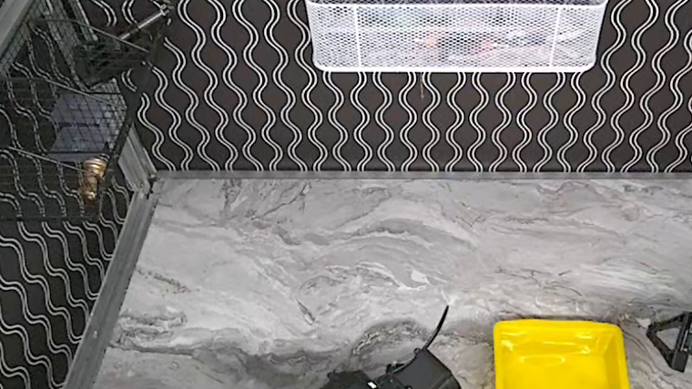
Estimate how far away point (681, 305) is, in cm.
106.0
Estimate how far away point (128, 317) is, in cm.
104.1
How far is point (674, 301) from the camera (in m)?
1.067
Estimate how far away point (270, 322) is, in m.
1.043
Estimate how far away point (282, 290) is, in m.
1.075
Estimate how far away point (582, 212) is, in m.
1.175
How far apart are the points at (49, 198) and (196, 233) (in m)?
0.233
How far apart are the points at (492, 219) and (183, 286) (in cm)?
51.8
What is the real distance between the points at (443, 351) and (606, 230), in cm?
36.3
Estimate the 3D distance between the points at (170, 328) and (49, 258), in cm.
19.4
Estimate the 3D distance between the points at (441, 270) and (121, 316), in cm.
50.1
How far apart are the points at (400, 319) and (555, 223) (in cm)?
32.6
